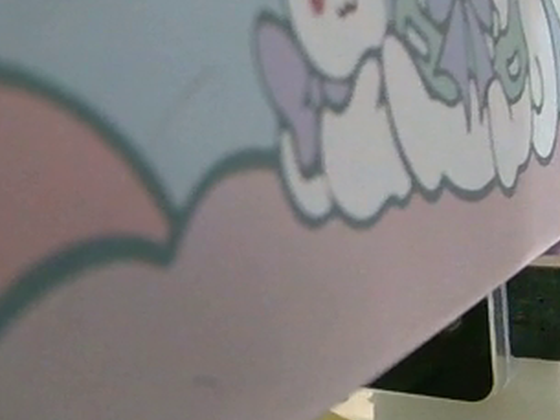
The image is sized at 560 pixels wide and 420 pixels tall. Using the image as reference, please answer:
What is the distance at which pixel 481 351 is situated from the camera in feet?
0.61

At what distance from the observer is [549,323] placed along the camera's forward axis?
0.19 meters

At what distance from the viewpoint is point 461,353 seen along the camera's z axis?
18.8cm

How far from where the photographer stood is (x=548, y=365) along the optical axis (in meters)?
0.19
